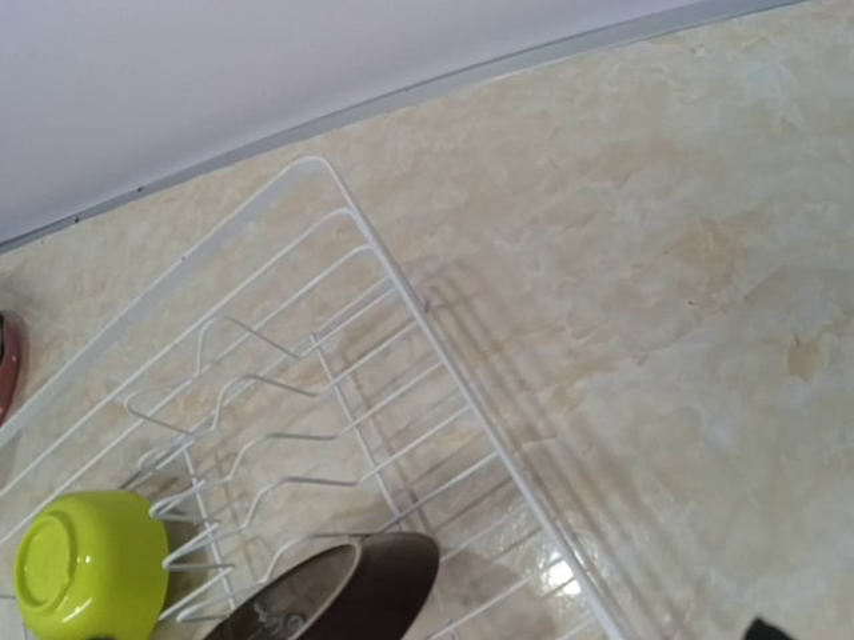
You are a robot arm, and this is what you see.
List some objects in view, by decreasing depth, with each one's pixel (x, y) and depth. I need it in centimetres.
white wire dish rack: [318, 402]; 41.4 cm
lime green bowl: [88, 564]; 34.3 cm

